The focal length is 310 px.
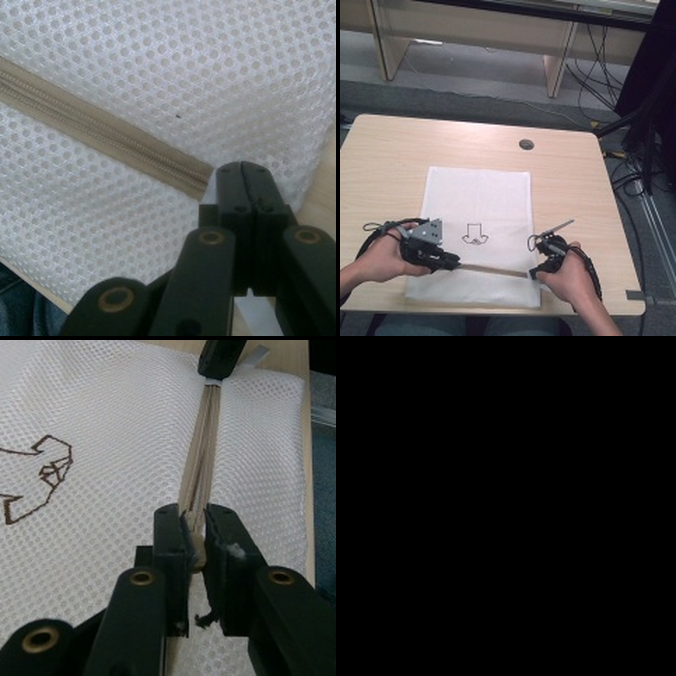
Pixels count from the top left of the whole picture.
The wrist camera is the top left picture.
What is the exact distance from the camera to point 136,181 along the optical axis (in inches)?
5.29

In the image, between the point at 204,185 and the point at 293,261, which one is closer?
the point at 293,261

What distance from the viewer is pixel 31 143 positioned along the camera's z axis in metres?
0.15

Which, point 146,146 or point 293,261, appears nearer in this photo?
point 293,261

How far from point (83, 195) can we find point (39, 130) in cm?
3.5

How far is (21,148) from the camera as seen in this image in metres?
0.15

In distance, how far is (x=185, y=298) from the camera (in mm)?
51

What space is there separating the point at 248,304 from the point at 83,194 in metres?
0.09

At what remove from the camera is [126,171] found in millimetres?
135

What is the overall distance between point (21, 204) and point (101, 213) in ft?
0.13

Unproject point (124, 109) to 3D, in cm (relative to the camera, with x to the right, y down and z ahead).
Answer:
(-1.8, -2.5, 13.3)

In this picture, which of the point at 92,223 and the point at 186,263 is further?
the point at 92,223

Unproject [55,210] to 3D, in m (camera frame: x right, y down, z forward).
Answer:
(-0.051, 0.020, 0.148)

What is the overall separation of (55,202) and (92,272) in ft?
0.12

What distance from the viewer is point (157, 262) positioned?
125 millimetres

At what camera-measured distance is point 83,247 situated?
0.15 m

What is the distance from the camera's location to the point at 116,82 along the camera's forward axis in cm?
13.2

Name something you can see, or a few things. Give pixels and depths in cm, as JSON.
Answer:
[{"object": "zipper", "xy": [55, 116], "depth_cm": 14.3}]
